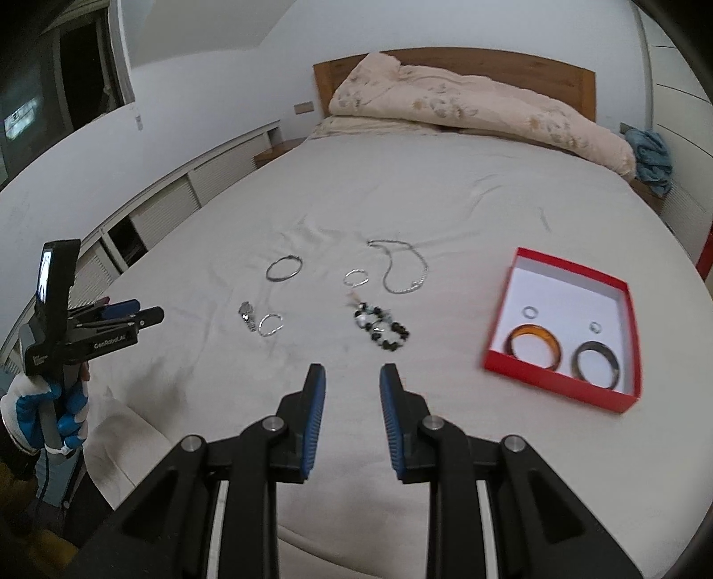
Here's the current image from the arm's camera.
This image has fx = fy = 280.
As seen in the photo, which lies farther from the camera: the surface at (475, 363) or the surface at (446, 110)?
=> surface at (446, 110)
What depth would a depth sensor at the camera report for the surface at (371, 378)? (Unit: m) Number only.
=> 0.291
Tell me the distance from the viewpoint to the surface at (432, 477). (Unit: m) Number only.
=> 0.065
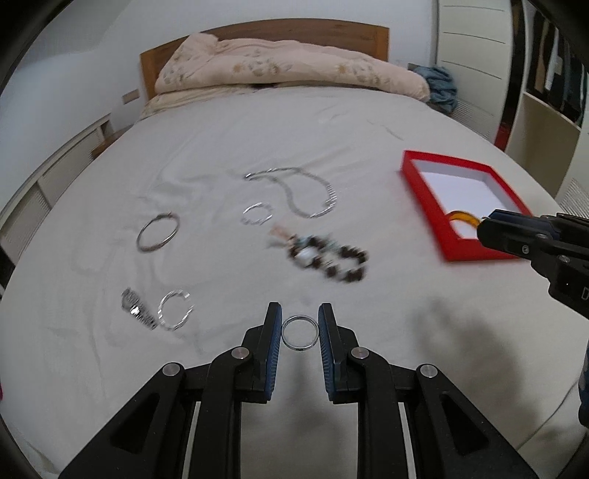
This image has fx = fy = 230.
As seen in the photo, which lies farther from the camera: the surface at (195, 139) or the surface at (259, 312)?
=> surface at (195, 139)
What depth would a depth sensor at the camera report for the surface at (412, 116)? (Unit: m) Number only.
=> 0.636
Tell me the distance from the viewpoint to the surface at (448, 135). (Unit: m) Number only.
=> 0.538
